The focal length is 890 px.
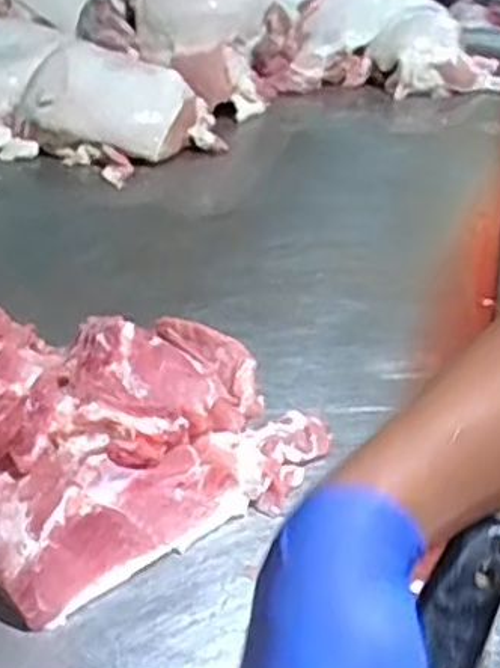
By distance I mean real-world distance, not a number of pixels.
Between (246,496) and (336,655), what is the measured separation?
0.55m

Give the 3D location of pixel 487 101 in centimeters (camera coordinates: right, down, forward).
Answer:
(43.9, -42.8, 171.3)

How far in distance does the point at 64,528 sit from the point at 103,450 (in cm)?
7.5

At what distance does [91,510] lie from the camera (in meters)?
0.75

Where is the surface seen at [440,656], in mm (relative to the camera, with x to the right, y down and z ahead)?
(69, 117, 317)

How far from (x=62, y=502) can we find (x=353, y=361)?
16.55 inches

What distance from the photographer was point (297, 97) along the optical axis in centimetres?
163.9

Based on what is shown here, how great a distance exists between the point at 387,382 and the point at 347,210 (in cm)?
40.6

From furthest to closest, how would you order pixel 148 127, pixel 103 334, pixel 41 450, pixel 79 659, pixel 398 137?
pixel 398 137 → pixel 148 127 → pixel 103 334 → pixel 41 450 → pixel 79 659

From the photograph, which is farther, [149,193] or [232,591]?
[149,193]

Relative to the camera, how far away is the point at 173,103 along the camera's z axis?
1.42 metres

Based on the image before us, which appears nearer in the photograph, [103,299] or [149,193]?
[103,299]

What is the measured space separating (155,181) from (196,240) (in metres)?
0.28

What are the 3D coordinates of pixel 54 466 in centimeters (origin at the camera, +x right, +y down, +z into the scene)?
(-17.2, 11.7, 77.1)

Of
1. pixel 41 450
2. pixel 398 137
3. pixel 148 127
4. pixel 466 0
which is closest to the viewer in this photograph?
pixel 41 450

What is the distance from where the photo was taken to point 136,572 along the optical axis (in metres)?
0.77

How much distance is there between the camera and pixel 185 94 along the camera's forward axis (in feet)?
4.79

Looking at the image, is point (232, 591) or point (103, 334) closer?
point (232, 591)

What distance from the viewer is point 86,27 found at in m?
1.51

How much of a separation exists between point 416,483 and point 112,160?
45.02 inches

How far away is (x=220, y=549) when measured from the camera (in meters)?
0.81

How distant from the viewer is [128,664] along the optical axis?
0.70 metres

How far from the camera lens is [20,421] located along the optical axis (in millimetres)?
775
